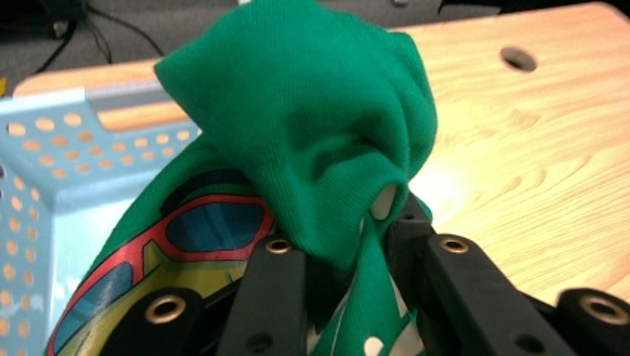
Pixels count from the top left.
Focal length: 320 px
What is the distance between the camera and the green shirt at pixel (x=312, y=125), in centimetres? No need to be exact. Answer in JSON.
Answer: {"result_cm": 7}
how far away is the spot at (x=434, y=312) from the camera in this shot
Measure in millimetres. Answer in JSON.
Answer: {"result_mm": 71}
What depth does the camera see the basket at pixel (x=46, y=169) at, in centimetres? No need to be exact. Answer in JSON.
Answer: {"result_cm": 22}
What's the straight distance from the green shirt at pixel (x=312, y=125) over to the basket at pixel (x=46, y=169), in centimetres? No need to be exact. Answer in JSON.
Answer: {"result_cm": 24}
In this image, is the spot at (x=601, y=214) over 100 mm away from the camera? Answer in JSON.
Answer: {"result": true}
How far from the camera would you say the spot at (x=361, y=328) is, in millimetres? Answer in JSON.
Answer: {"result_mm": 69}
